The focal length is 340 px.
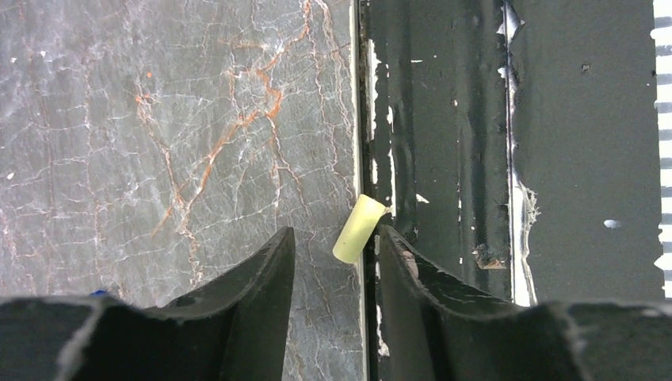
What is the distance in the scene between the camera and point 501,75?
145 mm

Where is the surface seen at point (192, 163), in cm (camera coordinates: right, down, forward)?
(-8.0, -1.5, 18.3)

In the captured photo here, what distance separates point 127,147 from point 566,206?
0.731 ft

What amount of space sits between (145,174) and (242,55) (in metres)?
0.086

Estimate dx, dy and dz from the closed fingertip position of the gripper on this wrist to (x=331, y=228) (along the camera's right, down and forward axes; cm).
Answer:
(-0.3, -0.1, 1.6)

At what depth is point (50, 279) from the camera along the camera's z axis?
209 millimetres

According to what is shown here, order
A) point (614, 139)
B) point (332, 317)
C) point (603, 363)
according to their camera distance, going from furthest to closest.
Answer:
point (332, 317)
point (614, 139)
point (603, 363)

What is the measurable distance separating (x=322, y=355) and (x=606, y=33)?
7.31 inches

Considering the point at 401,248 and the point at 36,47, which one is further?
the point at 36,47

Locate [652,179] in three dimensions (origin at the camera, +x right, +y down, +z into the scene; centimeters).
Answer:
(12.0, -0.5, 13.1)

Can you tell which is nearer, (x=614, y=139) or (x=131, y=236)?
(x=614, y=139)

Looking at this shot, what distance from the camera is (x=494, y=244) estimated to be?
0.146 metres

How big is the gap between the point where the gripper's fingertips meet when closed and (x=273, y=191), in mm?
44

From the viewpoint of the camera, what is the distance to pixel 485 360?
0.045 m

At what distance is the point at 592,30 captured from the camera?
13.5cm

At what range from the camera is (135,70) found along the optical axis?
19.1 centimetres

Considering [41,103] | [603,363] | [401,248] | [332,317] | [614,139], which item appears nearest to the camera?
[603,363]

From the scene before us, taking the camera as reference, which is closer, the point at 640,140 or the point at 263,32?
the point at 640,140

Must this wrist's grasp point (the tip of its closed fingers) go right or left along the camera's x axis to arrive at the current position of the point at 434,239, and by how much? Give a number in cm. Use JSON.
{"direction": "right", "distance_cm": 4.4}

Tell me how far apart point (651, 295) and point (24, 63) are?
34.8 centimetres

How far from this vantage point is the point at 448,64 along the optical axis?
0.492 feet

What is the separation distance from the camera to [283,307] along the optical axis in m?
0.105

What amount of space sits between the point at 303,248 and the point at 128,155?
0.116 meters

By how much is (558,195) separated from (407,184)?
0.061 metres

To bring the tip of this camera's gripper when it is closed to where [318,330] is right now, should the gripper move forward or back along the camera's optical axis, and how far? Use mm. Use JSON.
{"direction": "forward", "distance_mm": 18}

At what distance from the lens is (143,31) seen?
190 millimetres

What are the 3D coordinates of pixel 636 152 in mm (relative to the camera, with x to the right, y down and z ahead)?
(115, -15, 132)
